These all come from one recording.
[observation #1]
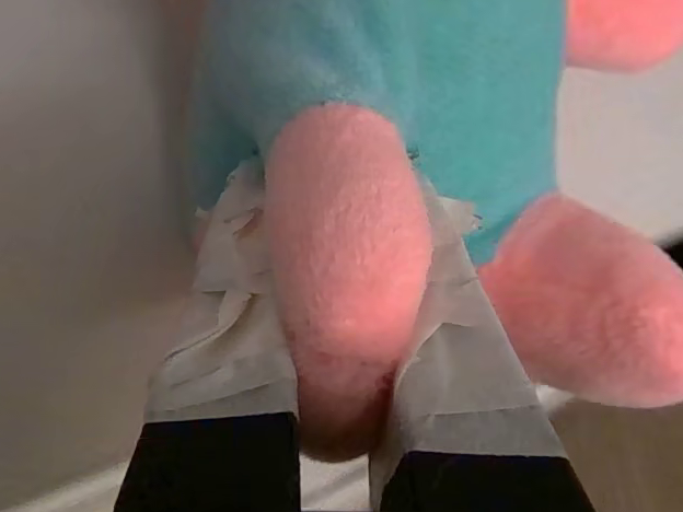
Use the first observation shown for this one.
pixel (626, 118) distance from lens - 265 millimetres
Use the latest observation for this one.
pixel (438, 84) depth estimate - 152 millimetres
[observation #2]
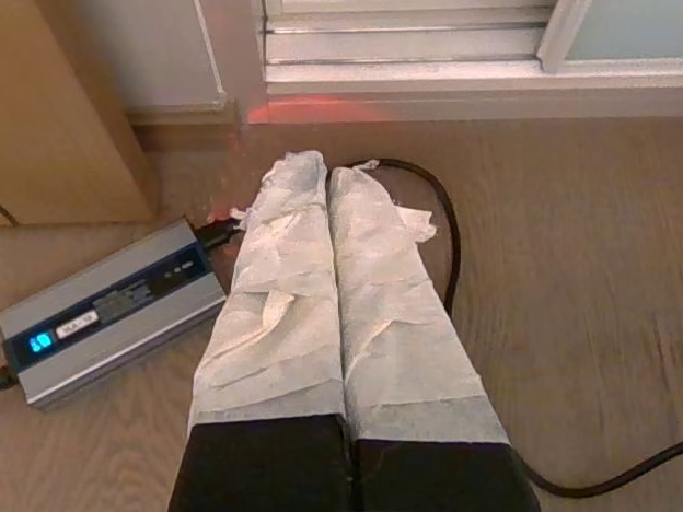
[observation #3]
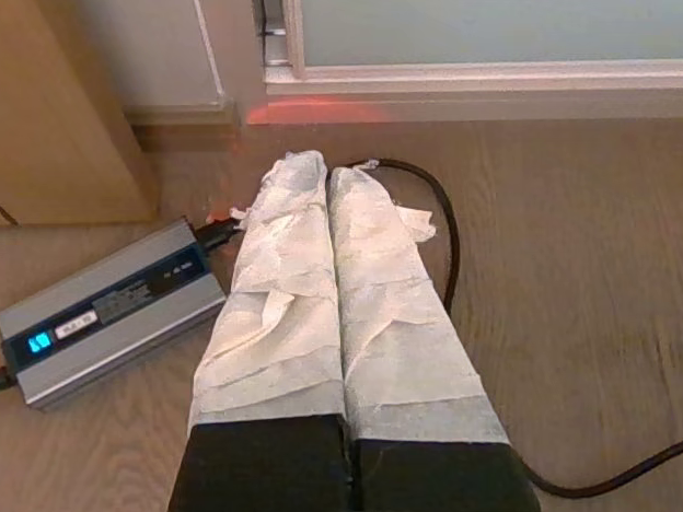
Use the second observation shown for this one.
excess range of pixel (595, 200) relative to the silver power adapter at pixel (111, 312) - 111 millimetres
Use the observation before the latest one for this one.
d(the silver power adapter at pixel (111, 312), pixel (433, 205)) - 366 millimetres
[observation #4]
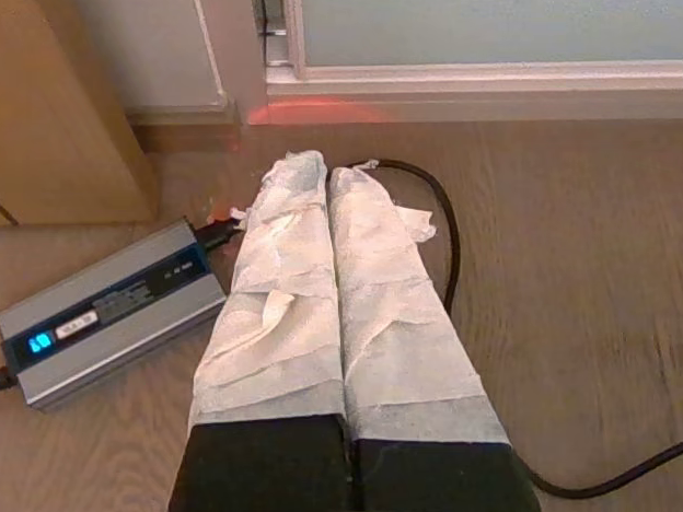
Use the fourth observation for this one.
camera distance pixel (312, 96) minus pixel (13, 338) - 118 millimetres
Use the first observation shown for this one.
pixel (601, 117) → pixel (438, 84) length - 128 millimetres
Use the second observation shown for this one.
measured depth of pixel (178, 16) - 647 millimetres
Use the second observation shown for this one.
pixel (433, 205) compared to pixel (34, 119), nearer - pixel (34, 119)
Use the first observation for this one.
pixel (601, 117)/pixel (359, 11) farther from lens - pixel (601, 117)
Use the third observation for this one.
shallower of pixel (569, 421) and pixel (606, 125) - pixel (569, 421)
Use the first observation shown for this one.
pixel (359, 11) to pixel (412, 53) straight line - 14 millimetres
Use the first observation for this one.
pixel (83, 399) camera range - 167 millimetres
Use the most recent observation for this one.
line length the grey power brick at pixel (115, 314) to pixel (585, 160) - 544 millimetres
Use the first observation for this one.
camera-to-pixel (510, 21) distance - 163 millimetres
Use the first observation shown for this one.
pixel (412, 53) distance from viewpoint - 147 millimetres
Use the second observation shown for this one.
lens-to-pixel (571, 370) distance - 747 millimetres
